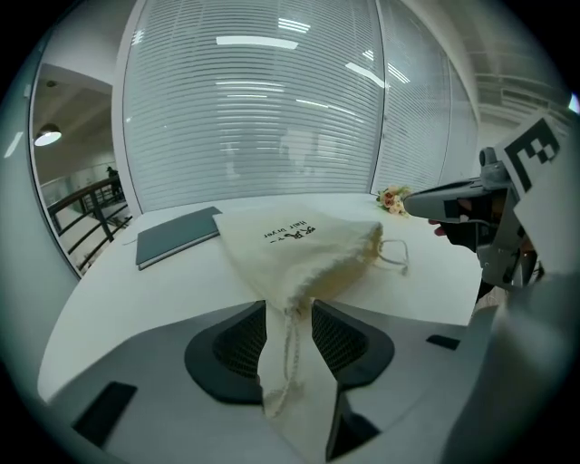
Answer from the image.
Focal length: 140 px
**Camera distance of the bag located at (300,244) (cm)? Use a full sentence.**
From where the picture was taken, the bag located at (300,244) is about 22.5 cm away.

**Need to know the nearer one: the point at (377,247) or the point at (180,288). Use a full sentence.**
Between the point at (180,288) and the point at (377,247), the nearer to the camera turns out to be the point at (180,288).

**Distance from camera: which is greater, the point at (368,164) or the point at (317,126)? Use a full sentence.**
Depth comparison of the point at (368,164) and the point at (317,126): the farther is the point at (368,164).

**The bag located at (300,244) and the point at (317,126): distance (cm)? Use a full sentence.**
Measured in 3D, the distance from the bag located at (300,244) to the point at (317,126) is 49.9 cm.

